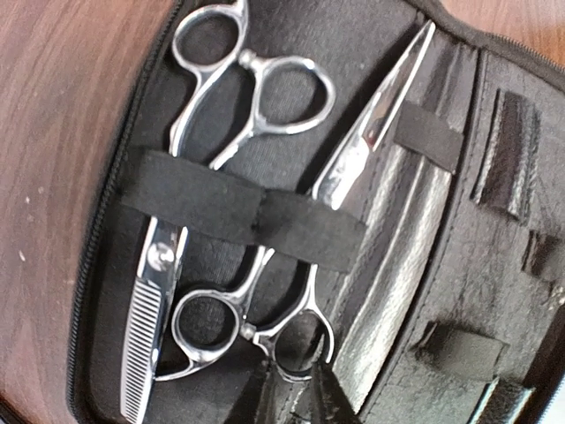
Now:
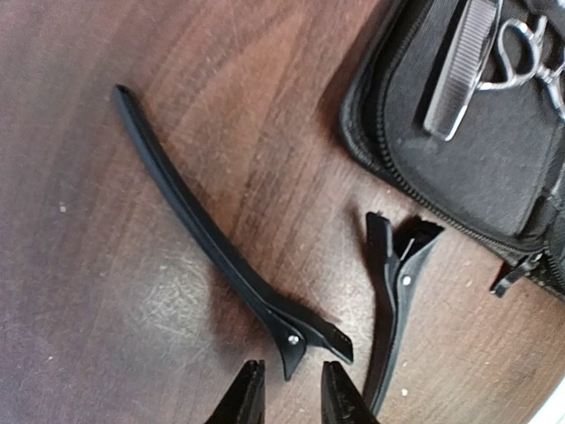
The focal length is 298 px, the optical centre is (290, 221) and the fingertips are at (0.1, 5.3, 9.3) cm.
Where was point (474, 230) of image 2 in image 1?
out of view
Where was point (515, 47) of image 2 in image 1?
[207, 318]
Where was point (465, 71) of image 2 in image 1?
[139, 368]
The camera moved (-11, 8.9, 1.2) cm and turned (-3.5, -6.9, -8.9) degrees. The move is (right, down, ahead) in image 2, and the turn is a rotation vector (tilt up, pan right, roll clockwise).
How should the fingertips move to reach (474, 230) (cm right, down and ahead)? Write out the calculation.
Match in image 1: out of view, so can't triangulate
Depth ≈ 8.7 cm
Right of the camera ≈ 6.2 cm
Down from the camera ≈ 0.3 cm
Offset = (right, down, depth) - fingertips = (6.2, 0.3, 8.7) - (0.1, 5.3, 9.3) = (6.1, -5.0, -0.6) cm
If I closed now, would that point be between the fingertips? no
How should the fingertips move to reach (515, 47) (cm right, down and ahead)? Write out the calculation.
Match in image 1: (207, 318)
Lens distortion: too large to triangulate
Depth ≈ 7.8 cm
Right of the camera ≈ 8.7 cm
Down from the camera ≈ -6.7 cm
Offset = (right, down, depth) - fingertips = (8.7, -6.7, 7.8) - (0.1, 5.3, 9.3) = (8.6, -12.0, -1.5) cm
If I closed now, would that point be between the fingertips? no
